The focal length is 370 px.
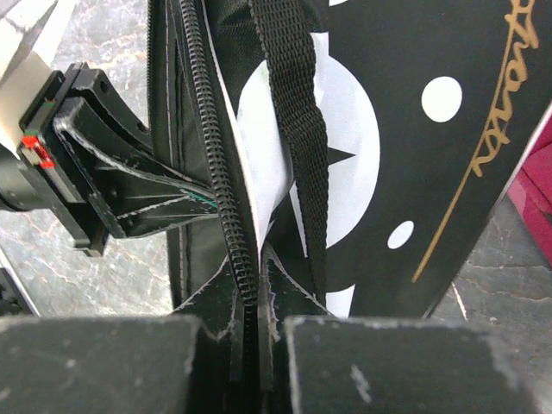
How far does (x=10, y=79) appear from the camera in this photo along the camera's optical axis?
0.551 ft

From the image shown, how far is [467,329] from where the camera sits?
0.035 metres

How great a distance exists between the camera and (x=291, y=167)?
0.457 ft

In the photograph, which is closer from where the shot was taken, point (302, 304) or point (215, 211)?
point (302, 304)

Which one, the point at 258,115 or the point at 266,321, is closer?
the point at 266,321

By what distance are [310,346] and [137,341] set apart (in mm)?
15

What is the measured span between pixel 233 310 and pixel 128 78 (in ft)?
1.759

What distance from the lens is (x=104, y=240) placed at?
0.776 feet

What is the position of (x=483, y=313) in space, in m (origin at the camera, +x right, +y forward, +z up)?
(0.158, 0.291, -0.081)

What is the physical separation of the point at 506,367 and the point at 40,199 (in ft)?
0.796

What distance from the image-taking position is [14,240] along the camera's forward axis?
63.6cm

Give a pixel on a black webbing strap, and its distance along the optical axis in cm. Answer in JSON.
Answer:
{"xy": [298, 129], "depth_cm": 13.5}

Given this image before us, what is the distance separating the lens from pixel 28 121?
176 mm

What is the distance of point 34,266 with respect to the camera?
595 mm

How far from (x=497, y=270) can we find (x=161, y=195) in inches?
9.96

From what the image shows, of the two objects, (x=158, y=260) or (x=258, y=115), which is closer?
(x=258, y=115)

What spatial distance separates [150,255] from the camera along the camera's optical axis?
46.8 cm

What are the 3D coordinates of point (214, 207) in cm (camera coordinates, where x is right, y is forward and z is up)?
(-4.2, 25.0, 0.0)
